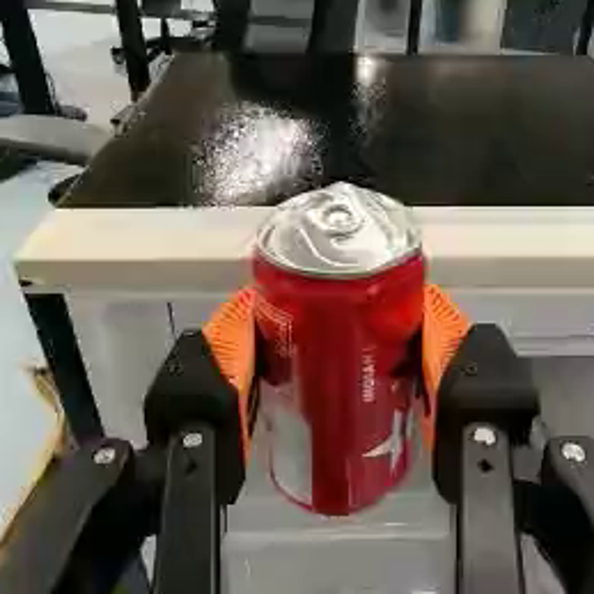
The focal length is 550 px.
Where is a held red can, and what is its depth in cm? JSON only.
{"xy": [340, 352], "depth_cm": 16.2}
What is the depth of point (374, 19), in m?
3.506
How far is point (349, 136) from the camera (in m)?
0.419
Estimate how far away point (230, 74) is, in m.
0.544
